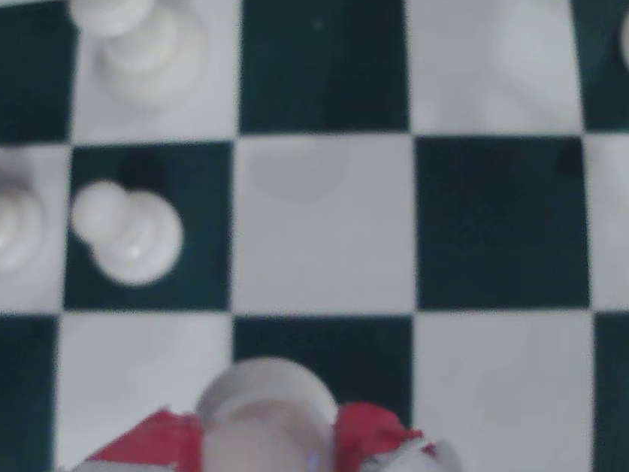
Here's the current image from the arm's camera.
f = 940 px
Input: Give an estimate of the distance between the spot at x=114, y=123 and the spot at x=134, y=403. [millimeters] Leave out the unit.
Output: 62
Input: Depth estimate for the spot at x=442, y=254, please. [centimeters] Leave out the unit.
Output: 19.1
